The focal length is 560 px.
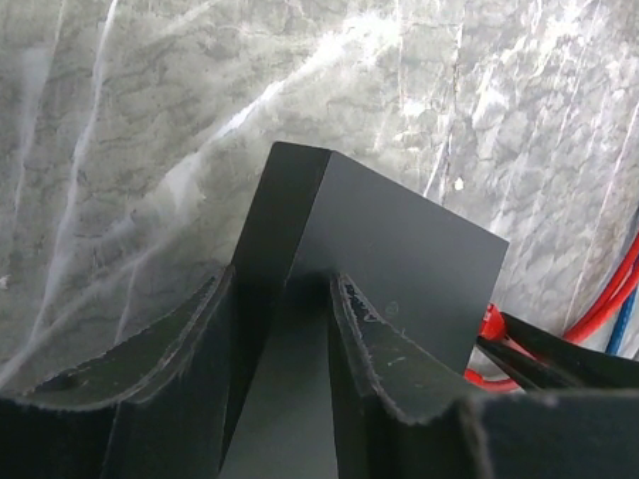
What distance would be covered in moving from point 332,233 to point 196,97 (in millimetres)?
50

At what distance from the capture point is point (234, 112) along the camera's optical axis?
0.488ft

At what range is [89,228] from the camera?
0.130 m

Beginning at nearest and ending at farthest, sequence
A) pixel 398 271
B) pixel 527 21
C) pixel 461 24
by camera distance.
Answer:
pixel 398 271 < pixel 461 24 < pixel 527 21

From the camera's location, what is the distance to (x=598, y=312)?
32.5 centimetres

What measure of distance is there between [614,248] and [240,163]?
279 mm

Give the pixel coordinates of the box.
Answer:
(398, 258)

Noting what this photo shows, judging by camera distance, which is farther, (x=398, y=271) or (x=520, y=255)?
(x=520, y=255)

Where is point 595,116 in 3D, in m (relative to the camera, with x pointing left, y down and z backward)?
(-0.143, -0.064, -0.288)

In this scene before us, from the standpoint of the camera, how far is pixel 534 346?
0.229 m

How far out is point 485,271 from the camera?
0.653 feet

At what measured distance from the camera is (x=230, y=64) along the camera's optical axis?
0.145 m

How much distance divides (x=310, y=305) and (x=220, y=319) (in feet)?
0.095

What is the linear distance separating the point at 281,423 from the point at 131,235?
6.4 centimetres

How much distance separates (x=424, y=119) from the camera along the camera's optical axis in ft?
0.658

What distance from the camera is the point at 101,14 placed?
12.1cm

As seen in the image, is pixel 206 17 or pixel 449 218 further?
pixel 449 218

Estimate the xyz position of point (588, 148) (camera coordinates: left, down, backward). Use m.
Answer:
(-0.141, -0.048, -0.291)
